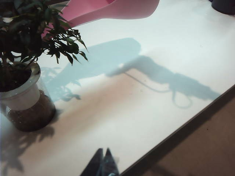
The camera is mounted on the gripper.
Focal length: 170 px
How far is the plant near [25, 36] from me, looking through this camera in metres? Number only. 0.214
depth from camera for the can near [110, 7]
[metres] Number only. 0.362
Where along the depth axis is the surface at [107, 99], counting from the camera in metres? Number only. 0.455
At what distance from the camera does the surface at [31, 165] appear in metres? Number only. 0.342
How far is the surface at [75, 95] from the plant near [25, 36] in metres? Number only. 0.261
Identify whichever of the surface at [201, 151] and the surface at [75, 95] lies farther from the camera. surface at [201, 151]
